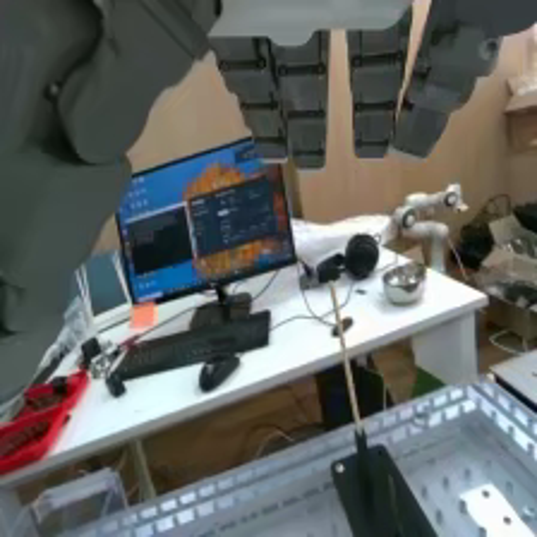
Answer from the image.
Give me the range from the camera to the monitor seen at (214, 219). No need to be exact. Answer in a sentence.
Seen from the camera, the monitor seen at (214, 219) lies at a depth of 1.04 m.
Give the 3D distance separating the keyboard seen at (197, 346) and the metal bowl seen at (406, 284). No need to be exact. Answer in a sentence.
A straight line from the keyboard seen at (197, 346) to the metal bowl seen at (406, 284) would be 0.56 m long.
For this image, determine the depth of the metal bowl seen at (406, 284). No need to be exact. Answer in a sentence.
From where the picture was taken, the metal bowl seen at (406, 284) is about 0.82 m away.
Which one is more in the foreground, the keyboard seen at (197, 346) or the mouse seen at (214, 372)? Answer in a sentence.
The nearer to the camera, of the keyboard seen at (197, 346) and the mouse seen at (214, 372), is the mouse.
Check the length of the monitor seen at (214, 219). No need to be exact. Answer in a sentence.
In real life, the monitor seen at (214, 219) is about 0.54 m long.
